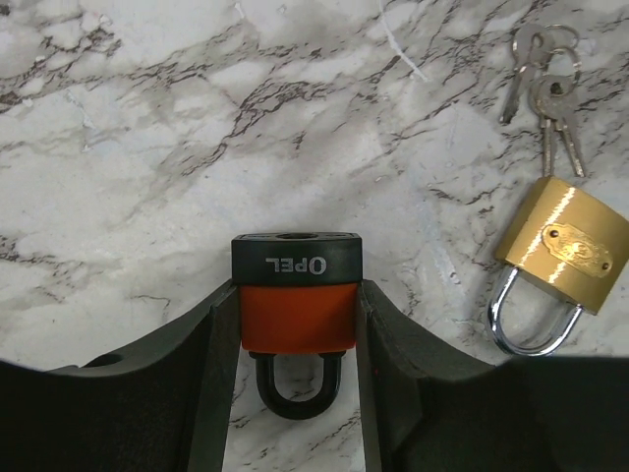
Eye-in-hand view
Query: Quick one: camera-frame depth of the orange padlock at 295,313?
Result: Close to 13.1 cm.
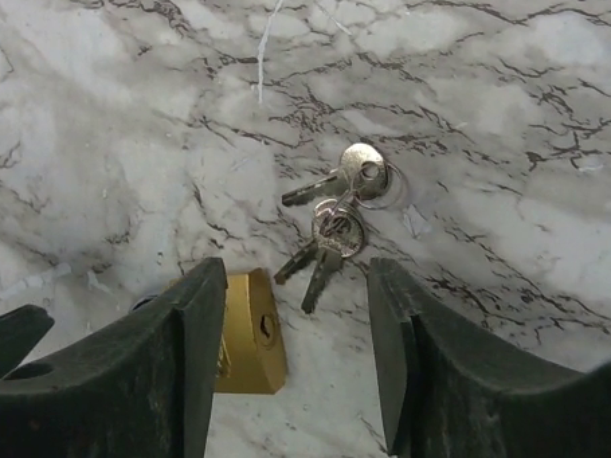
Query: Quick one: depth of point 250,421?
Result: Close to 22.8 cm.
